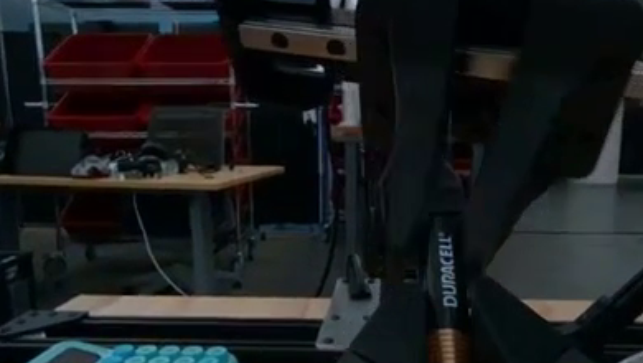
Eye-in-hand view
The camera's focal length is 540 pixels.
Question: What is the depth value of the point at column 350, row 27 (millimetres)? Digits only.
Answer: 179

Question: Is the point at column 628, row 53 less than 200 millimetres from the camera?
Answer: Yes

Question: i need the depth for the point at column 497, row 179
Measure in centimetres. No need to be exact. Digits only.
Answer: 12

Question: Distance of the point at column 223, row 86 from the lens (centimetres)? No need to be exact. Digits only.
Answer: 330

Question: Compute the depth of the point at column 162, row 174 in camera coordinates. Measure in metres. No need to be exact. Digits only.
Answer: 2.47

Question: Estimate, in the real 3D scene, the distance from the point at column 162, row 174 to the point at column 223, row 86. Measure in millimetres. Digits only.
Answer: 995

